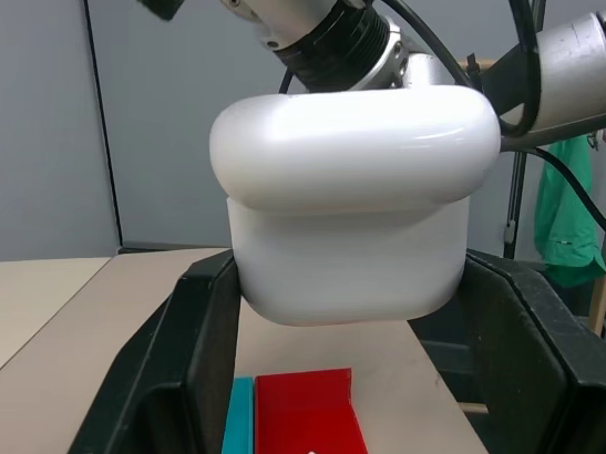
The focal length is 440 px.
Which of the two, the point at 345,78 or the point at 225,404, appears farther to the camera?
the point at 345,78

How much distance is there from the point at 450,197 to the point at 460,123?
0.043ft

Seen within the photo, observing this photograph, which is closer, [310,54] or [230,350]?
[230,350]

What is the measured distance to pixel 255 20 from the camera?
22.9 cm

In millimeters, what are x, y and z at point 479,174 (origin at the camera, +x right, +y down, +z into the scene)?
(30, -9, 75)

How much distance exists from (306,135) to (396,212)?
0.078 feet

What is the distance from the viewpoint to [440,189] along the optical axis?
2.98 inches

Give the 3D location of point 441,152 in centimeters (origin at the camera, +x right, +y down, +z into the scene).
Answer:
(2.3, -1.2, 7.2)

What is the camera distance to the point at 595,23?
25.6cm

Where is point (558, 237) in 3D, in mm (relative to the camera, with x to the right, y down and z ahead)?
(617, 26, 1040)

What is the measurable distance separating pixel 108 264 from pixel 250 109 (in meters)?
0.729

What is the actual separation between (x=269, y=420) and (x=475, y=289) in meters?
0.281

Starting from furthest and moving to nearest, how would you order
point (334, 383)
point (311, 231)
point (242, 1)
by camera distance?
point (334, 383) → point (242, 1) → point (311, 231)

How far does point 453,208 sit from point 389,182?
1.7cm

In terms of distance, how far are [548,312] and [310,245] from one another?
4.3 cm

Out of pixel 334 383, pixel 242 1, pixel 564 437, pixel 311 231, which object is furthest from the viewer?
pixel 334 383

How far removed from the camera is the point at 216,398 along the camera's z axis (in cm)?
7.2

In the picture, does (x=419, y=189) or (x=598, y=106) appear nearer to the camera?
(x=419, y=189)

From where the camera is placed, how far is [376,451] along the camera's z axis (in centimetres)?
29.2

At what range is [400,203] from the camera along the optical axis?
0.079m

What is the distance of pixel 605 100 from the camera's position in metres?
0.258

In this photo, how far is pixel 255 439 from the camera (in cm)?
28.6

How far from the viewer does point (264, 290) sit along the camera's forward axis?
0.299 feet
